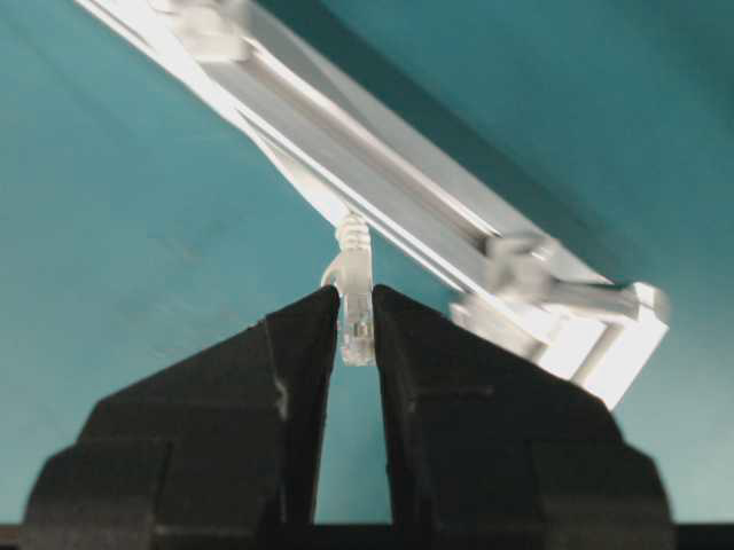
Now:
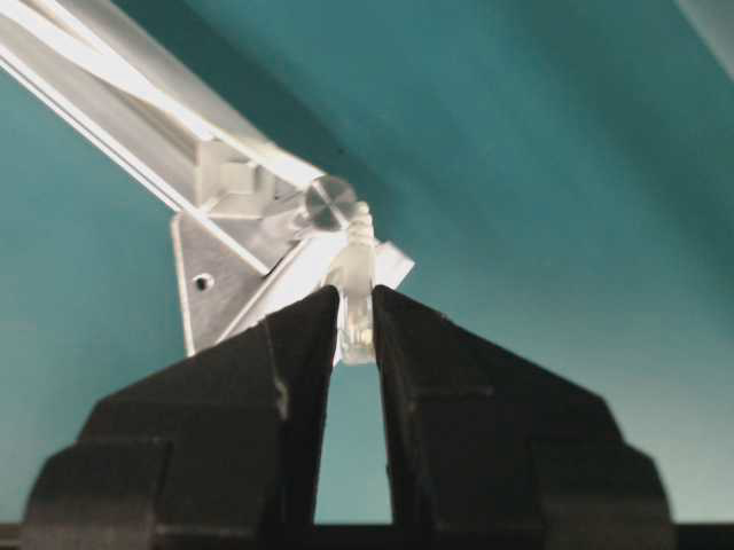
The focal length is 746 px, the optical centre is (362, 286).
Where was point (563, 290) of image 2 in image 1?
out of view
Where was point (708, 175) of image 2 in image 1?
out of view
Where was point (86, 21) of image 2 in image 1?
[393, 148]
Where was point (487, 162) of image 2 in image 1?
[706, 221]
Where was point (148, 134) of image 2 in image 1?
[444, 236]
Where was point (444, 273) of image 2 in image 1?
[673, 322]
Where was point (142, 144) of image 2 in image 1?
[441, 245]
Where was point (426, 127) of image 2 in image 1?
[651, 196]
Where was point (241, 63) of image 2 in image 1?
[494, 157]
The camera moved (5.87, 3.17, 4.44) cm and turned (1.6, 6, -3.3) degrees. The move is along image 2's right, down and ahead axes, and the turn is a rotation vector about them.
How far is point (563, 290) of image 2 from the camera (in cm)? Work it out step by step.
In image 1: out of view, so can't triangulate
Depth ≈ 25.6 cm
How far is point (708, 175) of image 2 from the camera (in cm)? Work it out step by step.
In image 1: out of view, so can't triangulate
Depth ≈ 27.0 cm
